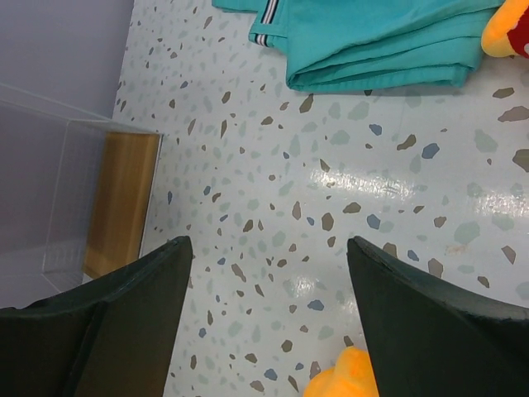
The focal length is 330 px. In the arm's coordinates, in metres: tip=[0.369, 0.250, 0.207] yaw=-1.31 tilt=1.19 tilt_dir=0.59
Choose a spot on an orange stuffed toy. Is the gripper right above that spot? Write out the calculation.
Orange stuffed toy: pixel (351, 380)
Going straight down, the gripper lands at: (399, 255)
Error right in the picture ≈ -0.021 m
Error up in the picture ≈ -0.093 m
Picture right, in the arm's axes = (cos(yaw), sin(yaw)) = (cos(-1.31), sin(-1.31)) = (0.258, -0.966)
Picture up, in the arm's axes = (-sin(yaw), cos(yaw)) = (0.966, 0.258)
Move = error right × picture right + error up × picture up = -0.021 × (0.258, -0.966) + (-0.093) × (0.966, 0.258) = (-0.095, -0.004) m
New position = tip + move = (0.369, 0.250) + (-0.095, -0.004) = (0.274, 0.246) m
Length of the move = √((-0.095)² + (-0.004)²) = 0.095 m
Lined up (within 0.02 m)? 0.095 ≥ 0.02, so no
